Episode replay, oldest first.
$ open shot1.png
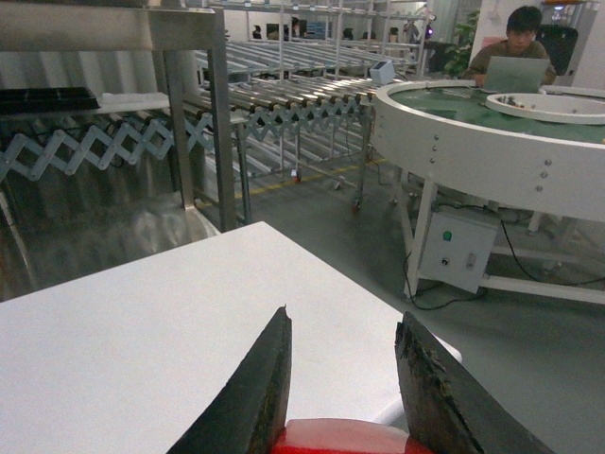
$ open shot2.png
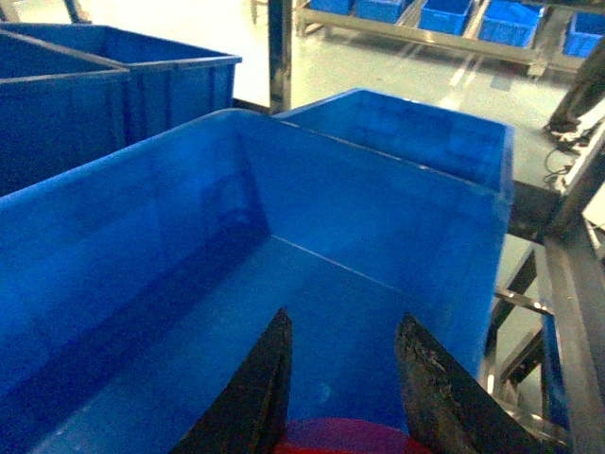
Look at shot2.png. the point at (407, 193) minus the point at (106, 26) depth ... -25 inches.
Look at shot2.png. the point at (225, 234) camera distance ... 20 inches.
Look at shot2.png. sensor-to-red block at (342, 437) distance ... 3 inches.
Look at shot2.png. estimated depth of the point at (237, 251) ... 19 inches.
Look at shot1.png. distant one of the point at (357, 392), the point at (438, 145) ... The point at (438, 145).
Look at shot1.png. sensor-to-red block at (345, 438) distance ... 3 inches.
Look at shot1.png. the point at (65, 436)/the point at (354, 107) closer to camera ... The point at (65, 436).
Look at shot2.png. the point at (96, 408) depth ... 12 inches.
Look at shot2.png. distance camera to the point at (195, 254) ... 19 inches.
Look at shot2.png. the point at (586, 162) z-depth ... 27 inches.
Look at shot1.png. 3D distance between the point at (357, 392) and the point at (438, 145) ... 48 inches.
